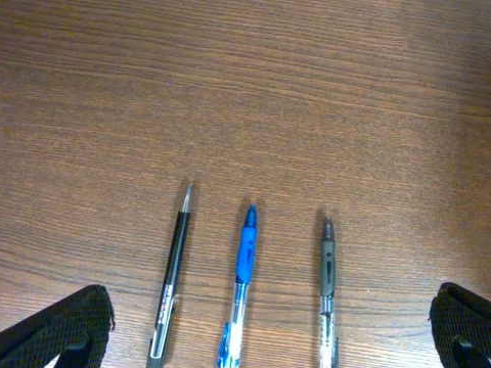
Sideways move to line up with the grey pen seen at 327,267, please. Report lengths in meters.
right by 0.038

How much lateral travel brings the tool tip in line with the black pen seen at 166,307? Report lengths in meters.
left by 0.081

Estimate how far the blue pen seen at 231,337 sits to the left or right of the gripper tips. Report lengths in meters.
left by 0.033

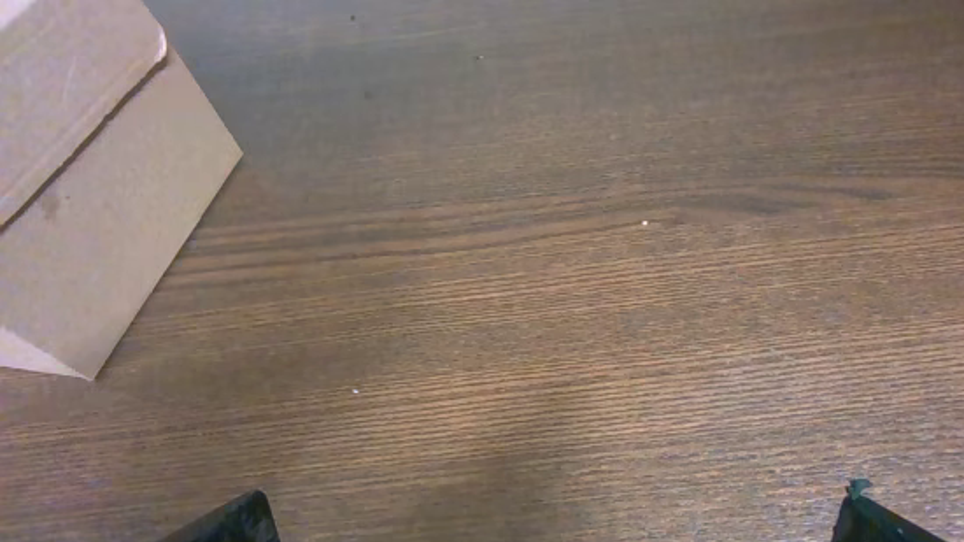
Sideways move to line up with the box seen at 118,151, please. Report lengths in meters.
left by 0.176

